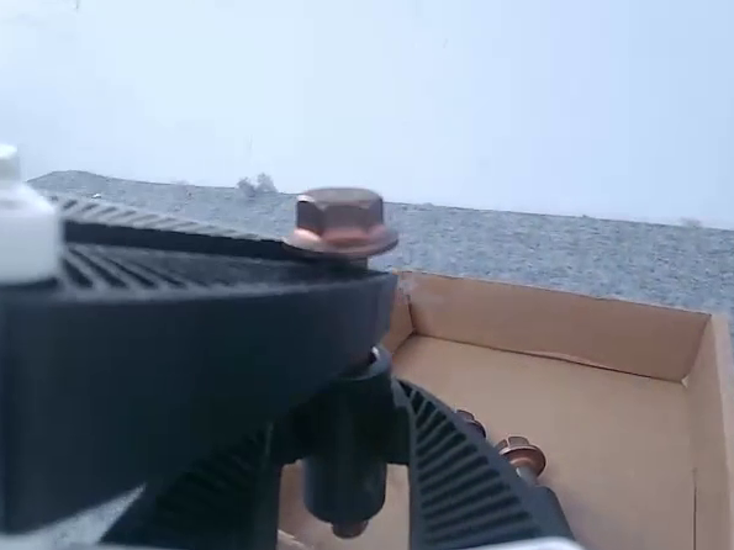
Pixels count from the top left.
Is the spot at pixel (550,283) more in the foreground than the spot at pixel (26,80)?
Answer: yes
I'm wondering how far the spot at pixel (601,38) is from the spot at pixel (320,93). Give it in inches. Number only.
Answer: 8.3
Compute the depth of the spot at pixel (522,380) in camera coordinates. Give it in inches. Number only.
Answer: 10.0
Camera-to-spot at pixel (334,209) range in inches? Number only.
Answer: 3.7
